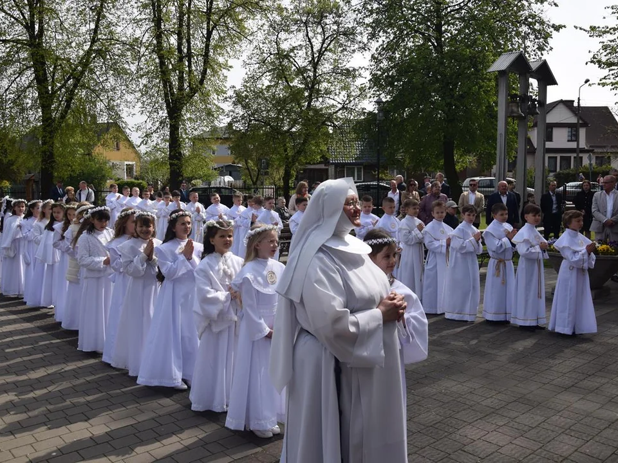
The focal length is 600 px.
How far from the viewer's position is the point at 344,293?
344 cm

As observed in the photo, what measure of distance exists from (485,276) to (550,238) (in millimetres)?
6661

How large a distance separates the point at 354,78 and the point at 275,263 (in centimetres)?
2746

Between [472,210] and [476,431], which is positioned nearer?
[476,431]

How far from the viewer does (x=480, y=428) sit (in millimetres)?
5628

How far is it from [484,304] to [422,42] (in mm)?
20631

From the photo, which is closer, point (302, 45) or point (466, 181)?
point (302, 45)

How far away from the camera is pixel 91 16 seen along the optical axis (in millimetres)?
25140

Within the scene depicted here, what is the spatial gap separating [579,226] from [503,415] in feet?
14.1

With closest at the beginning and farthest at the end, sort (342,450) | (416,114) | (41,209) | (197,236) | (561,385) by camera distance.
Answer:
(342,450) < (561,385) < (41,209) < (197,236) < (416,114)

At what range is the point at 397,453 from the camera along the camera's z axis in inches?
142

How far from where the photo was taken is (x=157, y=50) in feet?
83.9

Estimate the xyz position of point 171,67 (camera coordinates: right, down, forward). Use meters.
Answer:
(-5.89, -7.04, 25.69)

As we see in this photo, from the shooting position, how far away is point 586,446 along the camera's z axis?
5233 millimetres

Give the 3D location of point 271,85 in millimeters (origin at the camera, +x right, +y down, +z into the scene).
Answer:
(-1930, -7464, 30789)

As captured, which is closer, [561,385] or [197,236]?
[561,385]

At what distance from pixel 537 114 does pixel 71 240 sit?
1261 centimetres

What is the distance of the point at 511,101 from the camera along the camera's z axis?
15441mm

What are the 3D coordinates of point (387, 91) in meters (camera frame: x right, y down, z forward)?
(3.70, -6.63, 28.54)

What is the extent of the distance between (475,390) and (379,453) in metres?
3.46

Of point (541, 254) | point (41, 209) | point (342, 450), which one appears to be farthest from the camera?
point (41, 209)

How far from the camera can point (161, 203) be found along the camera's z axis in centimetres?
2077

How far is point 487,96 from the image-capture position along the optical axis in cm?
2646
